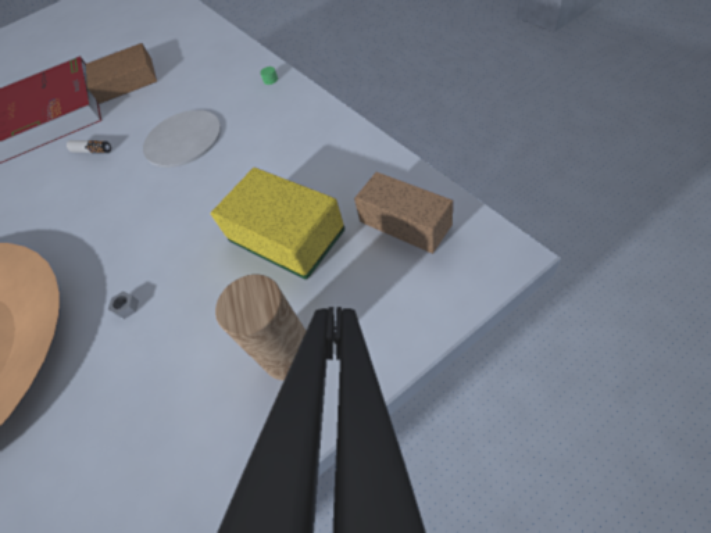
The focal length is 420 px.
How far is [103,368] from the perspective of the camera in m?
0.335

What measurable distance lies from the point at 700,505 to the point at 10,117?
1.269 m

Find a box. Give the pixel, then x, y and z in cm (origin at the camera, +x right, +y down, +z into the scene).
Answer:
[404,211], at (3.8, -4.3, 33.0)

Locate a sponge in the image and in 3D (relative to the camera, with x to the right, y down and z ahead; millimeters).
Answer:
(281, 221), at (-59, -36, 334)

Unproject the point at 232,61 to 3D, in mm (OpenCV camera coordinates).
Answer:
(-161, -269, 554)

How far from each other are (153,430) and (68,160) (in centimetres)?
36.4

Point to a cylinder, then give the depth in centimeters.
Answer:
(261, 322), 23.9 centimeters

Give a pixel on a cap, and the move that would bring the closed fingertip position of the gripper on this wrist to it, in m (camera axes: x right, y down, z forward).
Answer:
[268,75], offset (-0.095, -0.247, 0.334)

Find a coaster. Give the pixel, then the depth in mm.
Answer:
[182, 139], 474 mm

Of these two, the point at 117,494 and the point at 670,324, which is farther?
the point at 670,324

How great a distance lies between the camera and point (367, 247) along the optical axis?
357mm

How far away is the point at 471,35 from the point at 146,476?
74.80 inches

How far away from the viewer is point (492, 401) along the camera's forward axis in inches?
37.19

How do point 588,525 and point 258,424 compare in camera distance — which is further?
point 588,525

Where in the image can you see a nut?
(120, 301)

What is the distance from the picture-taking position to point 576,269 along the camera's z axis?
3.558 ft

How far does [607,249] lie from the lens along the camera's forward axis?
110.3 cm

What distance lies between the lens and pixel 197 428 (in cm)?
29.7

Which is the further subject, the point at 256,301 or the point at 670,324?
the point at 670,324

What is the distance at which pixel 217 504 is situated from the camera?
0.268m

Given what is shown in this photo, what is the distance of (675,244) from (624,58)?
2.647 feet

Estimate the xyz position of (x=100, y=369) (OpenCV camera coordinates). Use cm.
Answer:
(-20.2, 8.2, 33.5)

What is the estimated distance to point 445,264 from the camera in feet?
1.103
